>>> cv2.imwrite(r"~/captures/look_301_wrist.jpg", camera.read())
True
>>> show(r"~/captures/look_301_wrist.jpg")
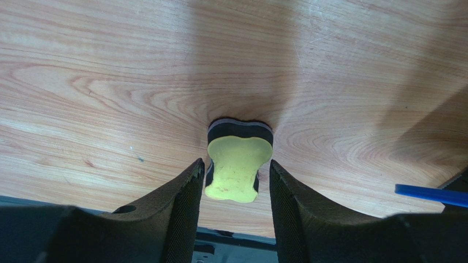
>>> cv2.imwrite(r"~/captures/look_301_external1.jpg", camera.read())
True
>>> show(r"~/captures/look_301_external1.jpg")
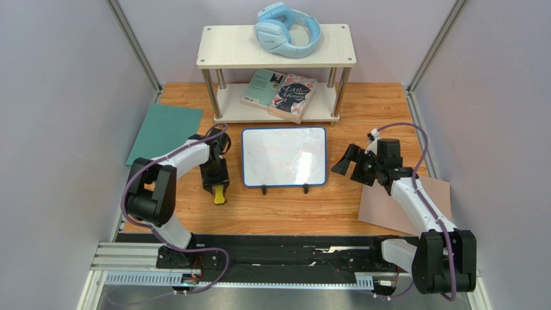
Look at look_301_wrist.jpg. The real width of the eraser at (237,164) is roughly 3 centimetres.
